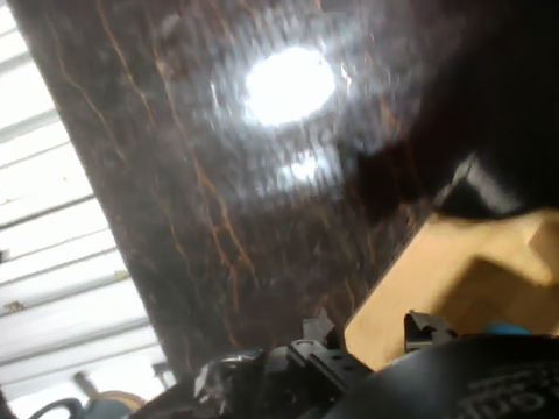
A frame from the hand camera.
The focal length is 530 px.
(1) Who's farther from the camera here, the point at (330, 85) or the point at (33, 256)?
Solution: point at (33, 256)
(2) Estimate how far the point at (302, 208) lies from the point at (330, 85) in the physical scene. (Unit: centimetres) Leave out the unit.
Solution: 9.4
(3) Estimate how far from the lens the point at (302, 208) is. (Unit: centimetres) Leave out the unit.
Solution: 40.2
